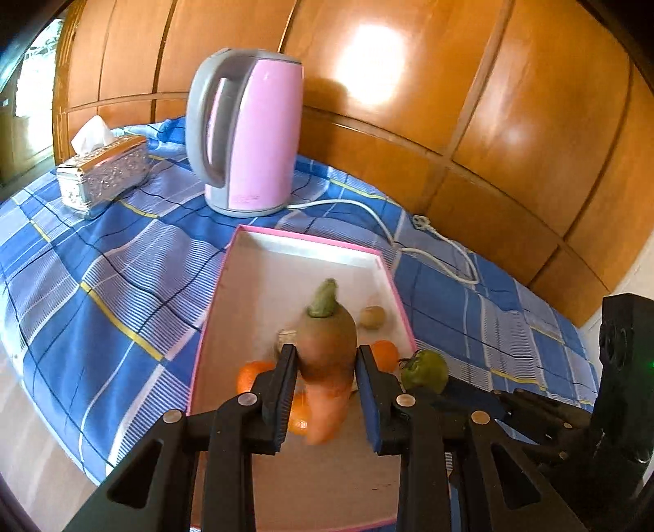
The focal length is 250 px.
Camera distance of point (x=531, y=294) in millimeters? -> approx. 480 mm
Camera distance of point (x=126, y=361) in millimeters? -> approx. 157 mm
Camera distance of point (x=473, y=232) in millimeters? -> approx. 490 mm
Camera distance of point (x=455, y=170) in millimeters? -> approx. 426 mm
